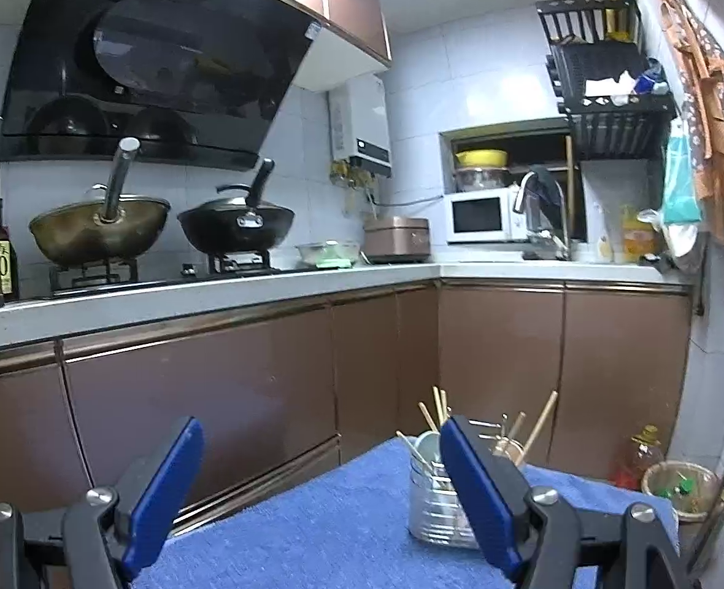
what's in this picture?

a kitchen with brown cabinets, two pans on the stove, and a gripper with blue pads near a metal holder of wooden sticks on a blue cloth.

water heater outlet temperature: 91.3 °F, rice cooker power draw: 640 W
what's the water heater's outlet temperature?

the water heater's outlet temperature is 91.3 °F.

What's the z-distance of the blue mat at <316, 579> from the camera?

35.2 centimetres

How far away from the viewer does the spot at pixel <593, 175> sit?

141.6 centimetres

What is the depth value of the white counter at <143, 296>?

47.2 centimetres

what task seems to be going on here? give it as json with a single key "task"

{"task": "handling chopsticks or similar sticks in a metal holder"}

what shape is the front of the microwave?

rectangular

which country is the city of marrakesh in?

morocco

